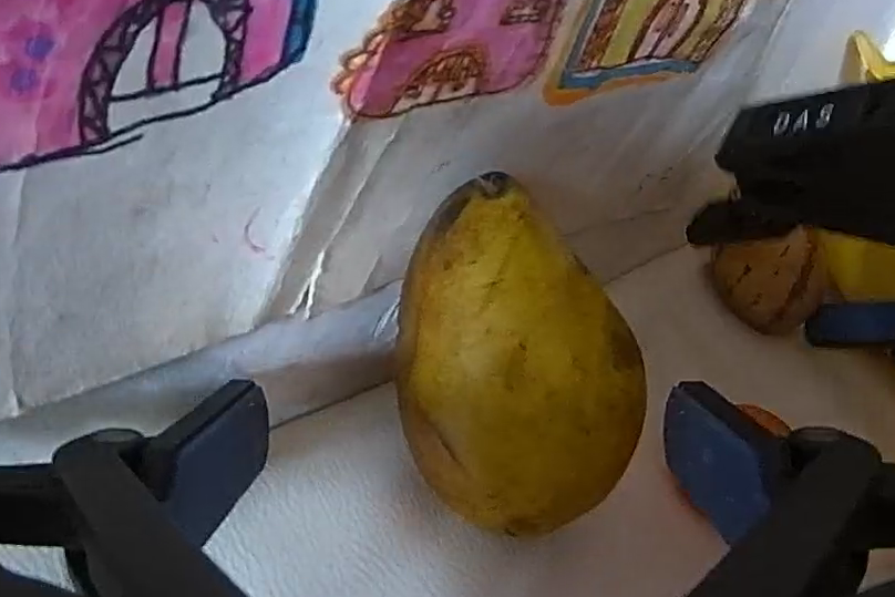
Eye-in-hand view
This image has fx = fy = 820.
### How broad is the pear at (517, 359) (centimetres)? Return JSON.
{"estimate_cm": 5.0}

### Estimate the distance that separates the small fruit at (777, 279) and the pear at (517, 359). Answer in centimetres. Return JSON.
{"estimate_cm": 16.6}

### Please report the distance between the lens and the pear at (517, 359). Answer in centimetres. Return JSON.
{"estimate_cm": 14.8}

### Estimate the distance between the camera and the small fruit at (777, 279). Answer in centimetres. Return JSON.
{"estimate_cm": 28.0}

